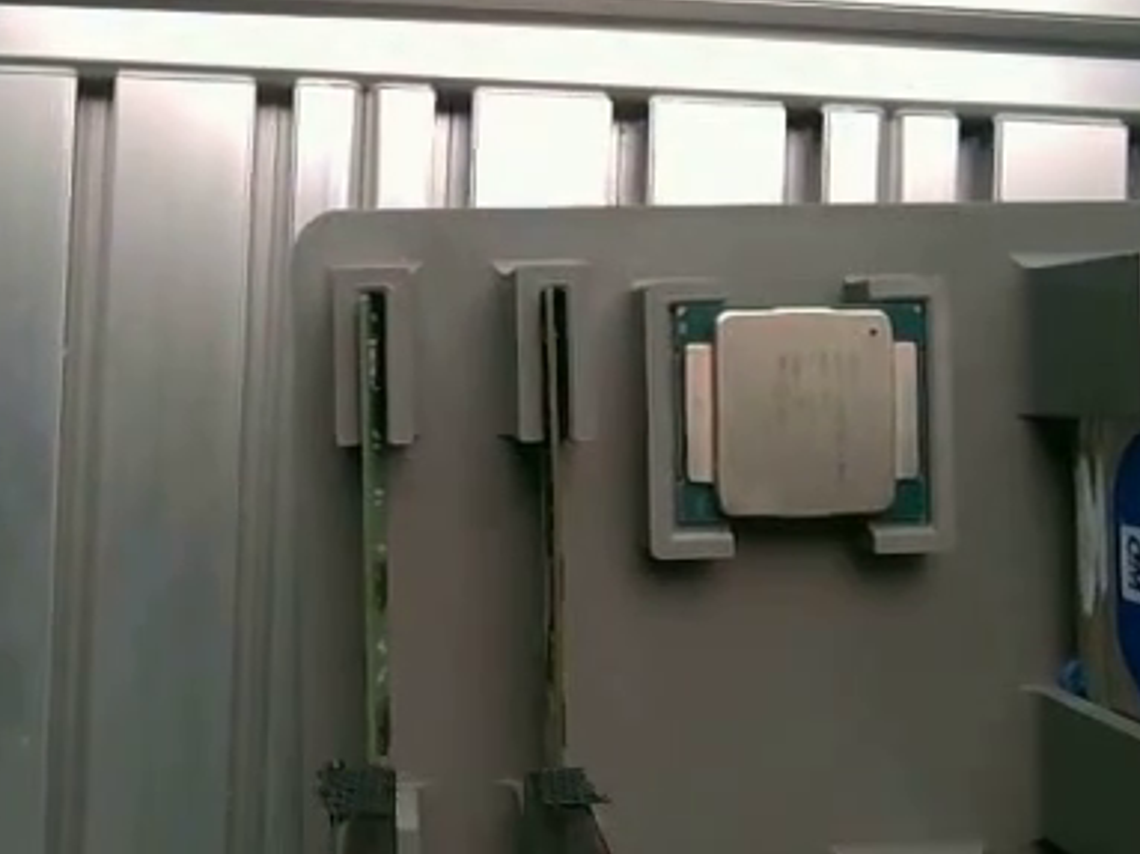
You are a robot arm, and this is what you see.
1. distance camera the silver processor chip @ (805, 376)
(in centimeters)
24.1 centimeters
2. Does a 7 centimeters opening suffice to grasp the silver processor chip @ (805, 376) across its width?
yep
